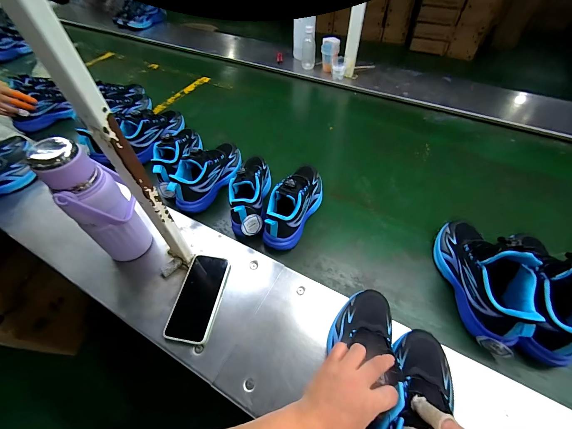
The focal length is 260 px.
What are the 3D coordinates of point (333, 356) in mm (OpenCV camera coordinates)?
(58, 175, 323)

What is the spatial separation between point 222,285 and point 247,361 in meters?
0.14

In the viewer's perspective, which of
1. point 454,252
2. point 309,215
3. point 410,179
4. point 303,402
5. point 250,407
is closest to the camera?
point 303,402

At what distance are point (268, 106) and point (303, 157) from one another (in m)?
0.33

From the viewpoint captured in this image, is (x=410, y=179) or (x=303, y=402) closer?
(x=303, y=402)

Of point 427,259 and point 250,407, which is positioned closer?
point 250,407

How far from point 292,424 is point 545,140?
3.351ft

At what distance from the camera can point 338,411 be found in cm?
27.0

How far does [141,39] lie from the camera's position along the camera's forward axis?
1274 mm

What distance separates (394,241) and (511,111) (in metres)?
0.88

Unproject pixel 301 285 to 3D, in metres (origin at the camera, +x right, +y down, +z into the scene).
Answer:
(0.031, 0.140, 0.516)

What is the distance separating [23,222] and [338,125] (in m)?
1.10

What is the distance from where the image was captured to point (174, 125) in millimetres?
828

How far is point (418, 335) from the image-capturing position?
0.41m

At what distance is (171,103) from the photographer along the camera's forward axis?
98.3 cm

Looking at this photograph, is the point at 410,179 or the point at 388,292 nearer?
the point at 388,292

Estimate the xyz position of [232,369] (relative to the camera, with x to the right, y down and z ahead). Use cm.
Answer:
(-8.7, 25.4, 43.2)

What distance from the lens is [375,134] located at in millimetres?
890

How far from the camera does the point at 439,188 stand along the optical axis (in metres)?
0.69

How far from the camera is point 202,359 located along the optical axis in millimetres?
442

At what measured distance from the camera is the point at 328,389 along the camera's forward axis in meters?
0.29

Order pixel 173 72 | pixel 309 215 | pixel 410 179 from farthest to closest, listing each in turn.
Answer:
pixel 173 72
pixel 410 179
pixel 309 215

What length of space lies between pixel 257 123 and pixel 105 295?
65.4 centimetres
